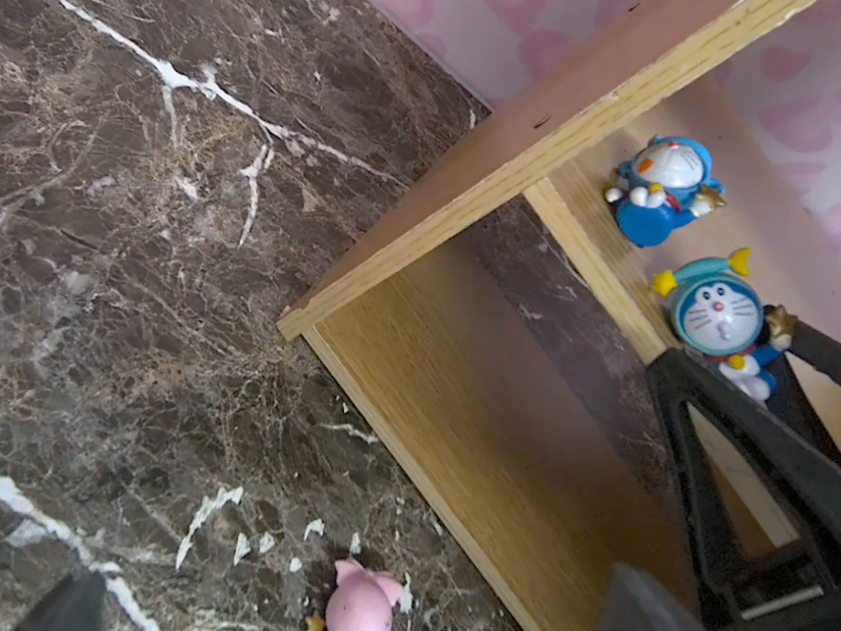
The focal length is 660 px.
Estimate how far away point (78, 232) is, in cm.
30.5
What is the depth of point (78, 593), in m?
0.087
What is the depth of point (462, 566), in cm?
36.4
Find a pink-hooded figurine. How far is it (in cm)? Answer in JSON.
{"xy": [362, 602], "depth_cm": 29.2}
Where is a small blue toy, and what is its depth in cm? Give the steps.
Pixel: (663, 193)
Opposite edges: (615, 215), (710, 158)
Size in the image = √((710 − 615)² + (215 − 158)²) = 111 px
True size ≈ 4.4 cm
Distance = focal length × true size ÷ size in the image = 660 × 4.4 ÷ 111 = 26.2 cm
